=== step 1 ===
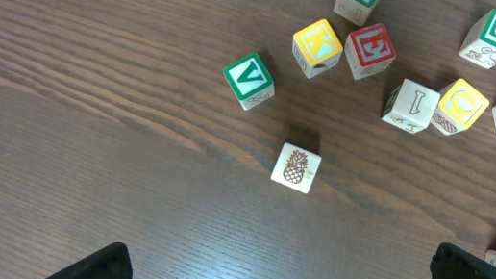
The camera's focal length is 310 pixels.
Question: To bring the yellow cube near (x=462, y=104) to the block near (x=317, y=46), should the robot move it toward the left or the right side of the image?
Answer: left

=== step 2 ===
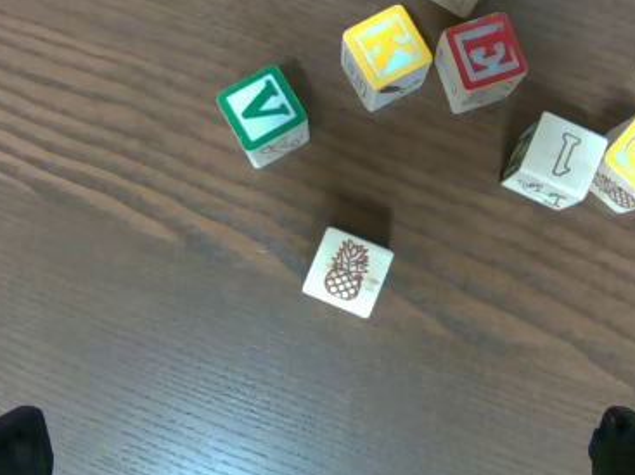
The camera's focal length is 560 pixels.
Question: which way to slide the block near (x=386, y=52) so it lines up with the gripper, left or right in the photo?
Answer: left

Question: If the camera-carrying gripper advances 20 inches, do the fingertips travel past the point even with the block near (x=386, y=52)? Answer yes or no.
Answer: yes

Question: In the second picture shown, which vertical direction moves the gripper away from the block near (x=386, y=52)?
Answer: down

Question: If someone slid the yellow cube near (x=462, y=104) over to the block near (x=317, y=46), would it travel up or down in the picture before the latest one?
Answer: up

